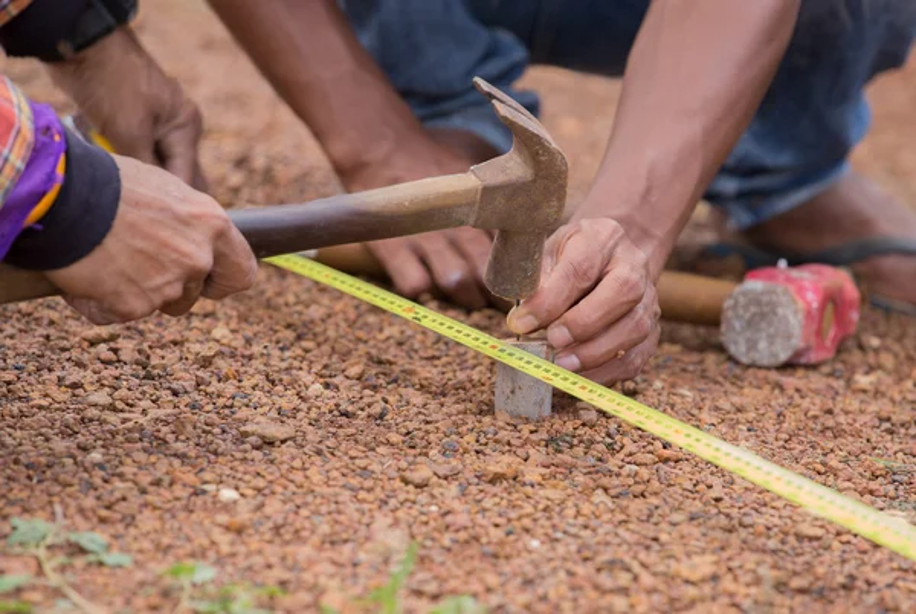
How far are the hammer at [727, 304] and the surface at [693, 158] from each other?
0.131 m.
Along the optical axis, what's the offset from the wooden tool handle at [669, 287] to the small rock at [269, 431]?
-0.222 m.
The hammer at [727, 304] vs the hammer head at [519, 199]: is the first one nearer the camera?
No.
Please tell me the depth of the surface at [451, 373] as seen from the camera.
0.918 m.
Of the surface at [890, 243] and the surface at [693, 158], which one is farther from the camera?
The surface at [890, 243].
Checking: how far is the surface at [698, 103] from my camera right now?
0.892 m.
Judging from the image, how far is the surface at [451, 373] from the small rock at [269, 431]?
0.148 m.
